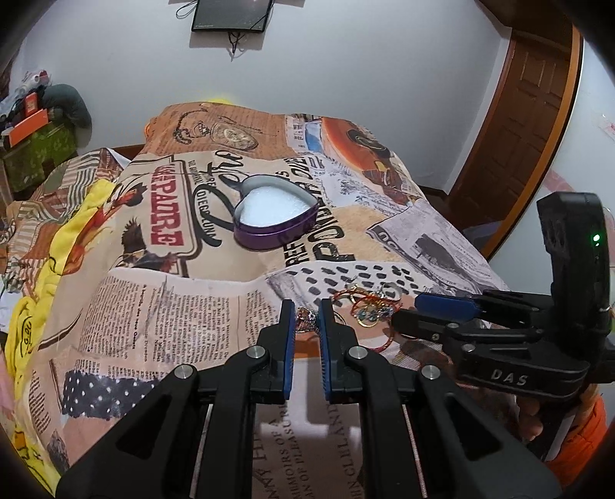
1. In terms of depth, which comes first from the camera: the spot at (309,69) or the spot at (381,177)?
the spot at (381,177)
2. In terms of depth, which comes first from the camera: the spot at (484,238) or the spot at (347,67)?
the spot at (347,67)
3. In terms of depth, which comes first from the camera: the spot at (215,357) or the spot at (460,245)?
the spot at (215,357)
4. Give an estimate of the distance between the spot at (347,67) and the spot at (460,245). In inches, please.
53.1 inches
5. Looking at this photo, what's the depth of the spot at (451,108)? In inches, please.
56.1 inches
